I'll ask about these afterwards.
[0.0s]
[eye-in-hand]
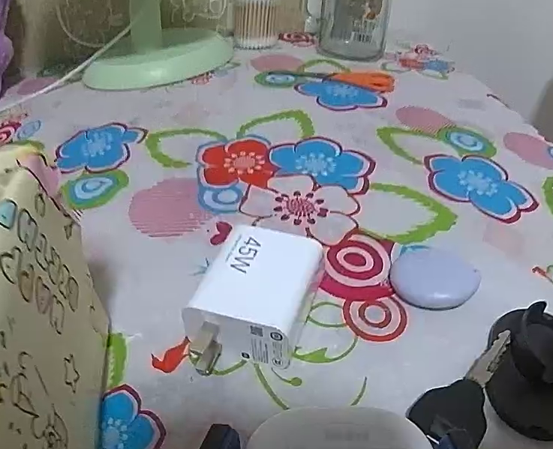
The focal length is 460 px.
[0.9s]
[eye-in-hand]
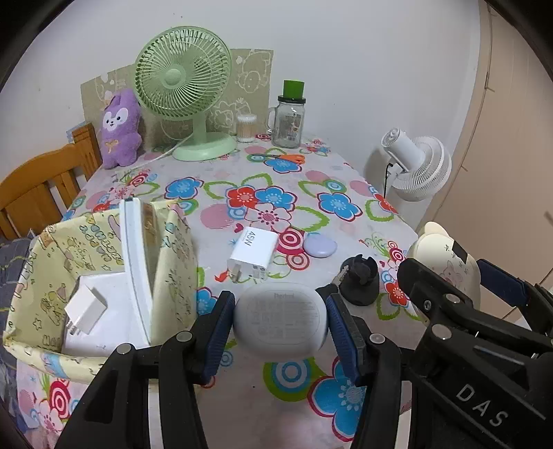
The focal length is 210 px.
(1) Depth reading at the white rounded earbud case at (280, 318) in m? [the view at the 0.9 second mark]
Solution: 0.102m.
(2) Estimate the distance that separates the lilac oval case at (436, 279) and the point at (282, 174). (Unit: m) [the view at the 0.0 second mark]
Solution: 0.131m.
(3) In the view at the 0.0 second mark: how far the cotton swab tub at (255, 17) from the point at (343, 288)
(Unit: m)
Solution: 0.413m.
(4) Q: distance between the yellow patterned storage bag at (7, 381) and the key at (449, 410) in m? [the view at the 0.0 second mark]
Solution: 0.155m.
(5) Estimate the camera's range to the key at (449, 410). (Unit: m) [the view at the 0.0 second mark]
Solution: 0.161m.
